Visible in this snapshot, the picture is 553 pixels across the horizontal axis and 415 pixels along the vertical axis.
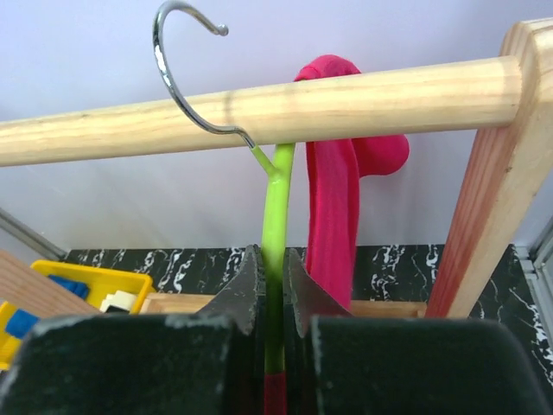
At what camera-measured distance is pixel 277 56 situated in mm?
417

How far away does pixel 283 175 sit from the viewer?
147 millimetres

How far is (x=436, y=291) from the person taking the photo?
309 mm

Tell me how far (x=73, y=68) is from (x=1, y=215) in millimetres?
555

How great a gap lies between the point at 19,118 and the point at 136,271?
1.411 feet

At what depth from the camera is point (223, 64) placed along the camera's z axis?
435 mm

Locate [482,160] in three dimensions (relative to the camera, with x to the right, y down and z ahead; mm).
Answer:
(103, -26, 171)

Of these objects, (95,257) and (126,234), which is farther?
(95,257)

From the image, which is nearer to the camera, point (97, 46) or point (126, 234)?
point (97, 46)

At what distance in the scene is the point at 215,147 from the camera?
0.17 meters

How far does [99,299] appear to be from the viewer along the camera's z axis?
811 millimetres

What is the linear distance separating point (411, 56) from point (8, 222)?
954 millimetres

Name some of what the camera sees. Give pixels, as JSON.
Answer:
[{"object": "green hanger", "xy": [276, 217]}]

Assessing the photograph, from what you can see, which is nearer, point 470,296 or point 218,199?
point 470,296

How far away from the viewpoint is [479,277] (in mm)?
215

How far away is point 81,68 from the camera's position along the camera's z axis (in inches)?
18.29

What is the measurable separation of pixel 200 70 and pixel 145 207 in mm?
383

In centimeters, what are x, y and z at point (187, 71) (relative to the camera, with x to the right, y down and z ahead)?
(-12.4, -18.6, 44.8)
